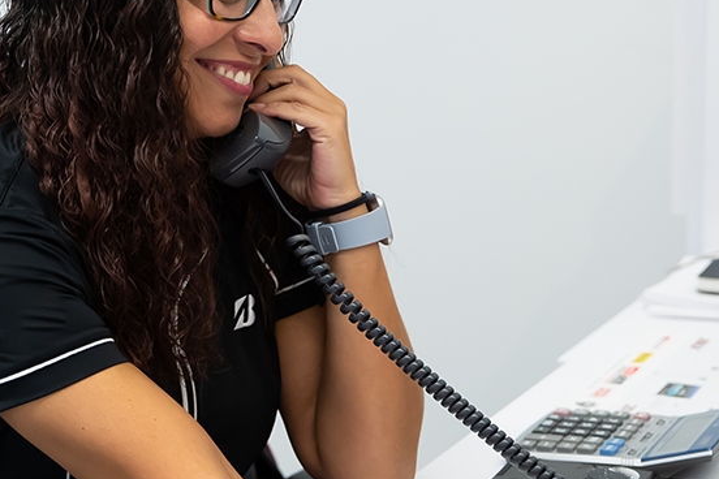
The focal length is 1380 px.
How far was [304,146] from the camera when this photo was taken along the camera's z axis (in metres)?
1.49

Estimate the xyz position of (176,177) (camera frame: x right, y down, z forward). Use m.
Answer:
(-0.17, -0.06, 1.31)

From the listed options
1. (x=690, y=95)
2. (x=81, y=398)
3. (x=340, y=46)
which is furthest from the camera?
(x=340, y=46)

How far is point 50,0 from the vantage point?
4.22 ft

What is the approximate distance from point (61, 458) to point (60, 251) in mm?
186

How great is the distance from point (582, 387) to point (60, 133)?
658 mm

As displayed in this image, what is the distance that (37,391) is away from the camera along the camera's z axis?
1.09m

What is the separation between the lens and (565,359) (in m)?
1.67

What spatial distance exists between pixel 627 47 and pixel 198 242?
1258 millimetres

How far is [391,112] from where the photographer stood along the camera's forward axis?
8.30 ft

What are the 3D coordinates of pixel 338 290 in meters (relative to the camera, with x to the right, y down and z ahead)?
(-0.02, 0.05, 1.40)

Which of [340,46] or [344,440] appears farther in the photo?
[340,46]

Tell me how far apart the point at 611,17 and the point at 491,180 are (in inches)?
13.9

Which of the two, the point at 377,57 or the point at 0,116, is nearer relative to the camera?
the point at 0,116

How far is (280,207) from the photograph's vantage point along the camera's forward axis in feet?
4.72

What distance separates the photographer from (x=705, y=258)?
2042mm

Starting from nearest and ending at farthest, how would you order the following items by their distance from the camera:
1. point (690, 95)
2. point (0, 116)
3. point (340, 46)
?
point (0, 116), point (690, 95), point (340, 46)

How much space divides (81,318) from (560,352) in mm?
1548

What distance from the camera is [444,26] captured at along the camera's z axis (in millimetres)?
2465

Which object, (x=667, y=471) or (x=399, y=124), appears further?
(x=399, y=124)

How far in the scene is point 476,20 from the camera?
8.03 ft

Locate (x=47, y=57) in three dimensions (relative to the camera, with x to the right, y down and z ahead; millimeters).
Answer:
(-294, -171, 1287)

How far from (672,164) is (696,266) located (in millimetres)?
306
